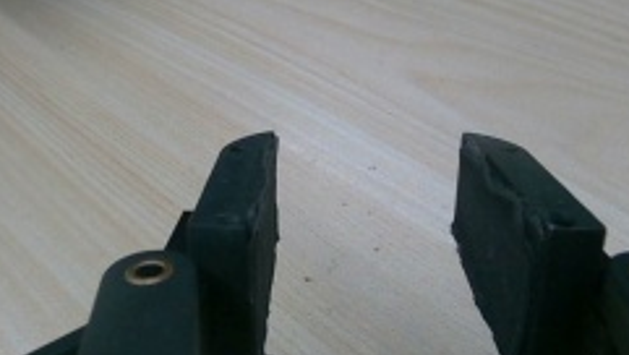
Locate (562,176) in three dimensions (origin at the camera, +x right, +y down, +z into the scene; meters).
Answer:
(0.077, -0.001, 0.176)

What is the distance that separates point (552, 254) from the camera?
0.232 feet

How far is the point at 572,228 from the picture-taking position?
0.228 ft

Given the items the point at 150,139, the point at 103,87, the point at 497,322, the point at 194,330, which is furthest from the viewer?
the point at 103,87

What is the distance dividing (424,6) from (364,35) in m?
0.03

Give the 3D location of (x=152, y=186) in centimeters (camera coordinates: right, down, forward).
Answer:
(-5.6, 0.3, 19.6)

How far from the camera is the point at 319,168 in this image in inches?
7.51

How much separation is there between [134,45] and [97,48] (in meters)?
0.02

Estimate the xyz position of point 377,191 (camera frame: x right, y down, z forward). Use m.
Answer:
(0.020, 0.004, 0.183)

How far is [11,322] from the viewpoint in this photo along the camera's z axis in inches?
6.77

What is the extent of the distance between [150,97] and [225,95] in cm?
3.1

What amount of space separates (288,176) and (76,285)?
0.07 m

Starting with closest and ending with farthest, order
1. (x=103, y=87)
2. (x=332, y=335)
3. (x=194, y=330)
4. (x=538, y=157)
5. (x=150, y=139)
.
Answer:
(x=194, y=330) → (x=332, y=335) → (x=538, y=157) → (x=150, y=139) → (x=103, y=87)

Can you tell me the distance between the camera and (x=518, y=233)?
7.5 centimetres

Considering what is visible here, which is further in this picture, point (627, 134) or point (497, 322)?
point (627, 134)

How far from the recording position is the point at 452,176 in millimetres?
182

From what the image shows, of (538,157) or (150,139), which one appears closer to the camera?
(538,157)

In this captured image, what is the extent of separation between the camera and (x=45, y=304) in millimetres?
174

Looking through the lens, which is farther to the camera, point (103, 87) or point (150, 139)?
point (103, 87)

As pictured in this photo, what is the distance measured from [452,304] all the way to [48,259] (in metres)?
0.13

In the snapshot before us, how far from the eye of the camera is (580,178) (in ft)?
0.57

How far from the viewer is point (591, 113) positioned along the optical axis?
18.9 cm

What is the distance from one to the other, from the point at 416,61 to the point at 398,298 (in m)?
0.10
